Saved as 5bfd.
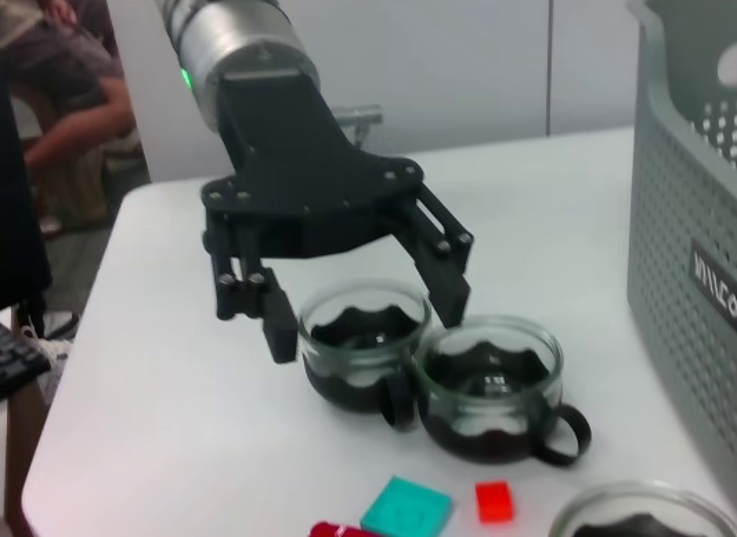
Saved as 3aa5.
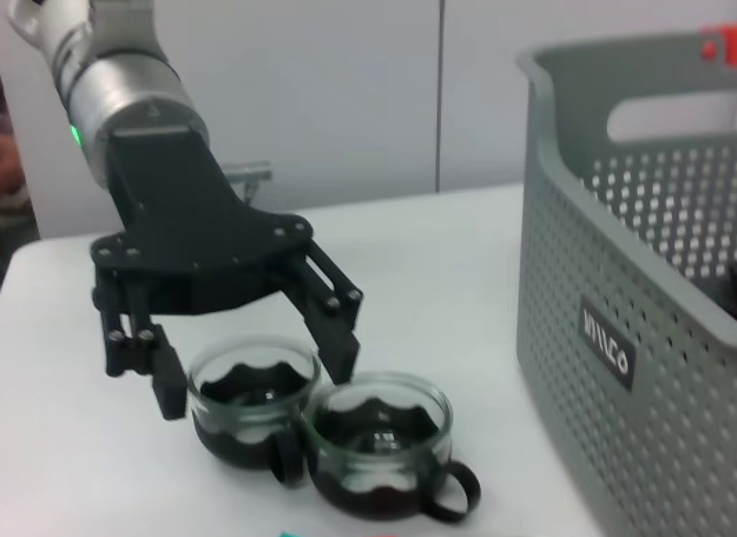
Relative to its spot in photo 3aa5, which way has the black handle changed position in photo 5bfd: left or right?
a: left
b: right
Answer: b: right
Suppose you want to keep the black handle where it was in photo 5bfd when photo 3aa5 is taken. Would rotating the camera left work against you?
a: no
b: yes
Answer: a: no
